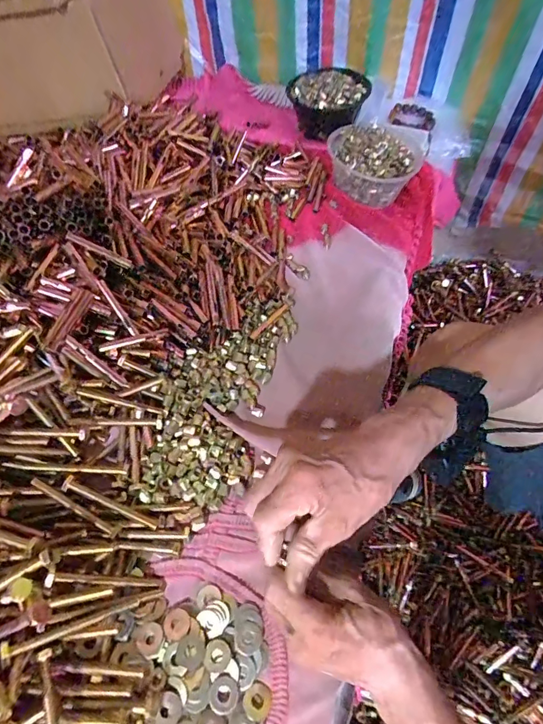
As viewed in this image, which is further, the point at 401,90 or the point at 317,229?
the point at 401,90

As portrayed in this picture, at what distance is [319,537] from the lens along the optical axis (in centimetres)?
31.9

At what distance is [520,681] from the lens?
0.68 metres

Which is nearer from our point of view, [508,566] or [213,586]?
[213,586]

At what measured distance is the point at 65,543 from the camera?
15.45 inches

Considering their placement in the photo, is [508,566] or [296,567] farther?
[508,566]

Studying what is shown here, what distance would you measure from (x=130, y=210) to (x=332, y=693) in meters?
0.64

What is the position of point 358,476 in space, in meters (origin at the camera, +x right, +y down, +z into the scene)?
(0.066, 0.086, 0.312)

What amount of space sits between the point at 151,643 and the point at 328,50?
108.9 centimetres

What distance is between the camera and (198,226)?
25.49 inches

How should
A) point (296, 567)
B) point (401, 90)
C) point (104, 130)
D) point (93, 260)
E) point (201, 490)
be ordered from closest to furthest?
point (296, 567) < point (201, 490) < point (93, 260) < point (104, 130) < point (401, 90)

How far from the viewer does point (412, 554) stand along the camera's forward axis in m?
0.77

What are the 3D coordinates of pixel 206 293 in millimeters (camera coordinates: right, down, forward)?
(-89, -94, 574)

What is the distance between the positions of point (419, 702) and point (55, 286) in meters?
0.55

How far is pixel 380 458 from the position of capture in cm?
32.9

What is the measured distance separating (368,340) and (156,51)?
0.88m

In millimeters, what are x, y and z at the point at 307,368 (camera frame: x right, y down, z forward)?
(49, 9, 570)

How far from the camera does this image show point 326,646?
317mm

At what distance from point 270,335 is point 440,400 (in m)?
0.28

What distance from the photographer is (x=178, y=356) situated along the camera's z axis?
55.0 cm

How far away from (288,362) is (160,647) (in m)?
0.35

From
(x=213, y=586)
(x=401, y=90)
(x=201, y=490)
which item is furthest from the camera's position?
(x=401, y=90)

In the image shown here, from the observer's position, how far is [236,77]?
999mm
